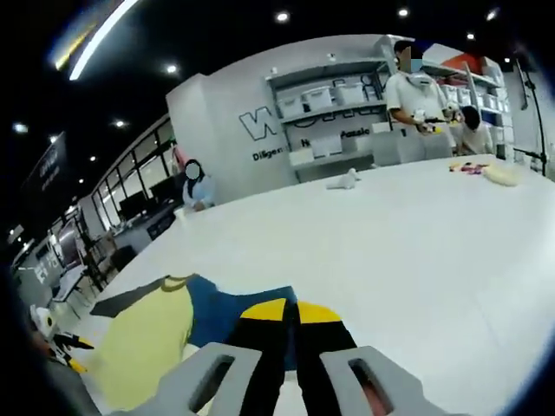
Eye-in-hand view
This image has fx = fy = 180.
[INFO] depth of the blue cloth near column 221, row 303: 315 mm.
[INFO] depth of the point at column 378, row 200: 552 mm.
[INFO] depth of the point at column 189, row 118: 2226 mm.
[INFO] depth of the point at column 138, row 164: 3317 mm.
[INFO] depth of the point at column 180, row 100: 2095 mm.
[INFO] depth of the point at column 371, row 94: 2075 mm.
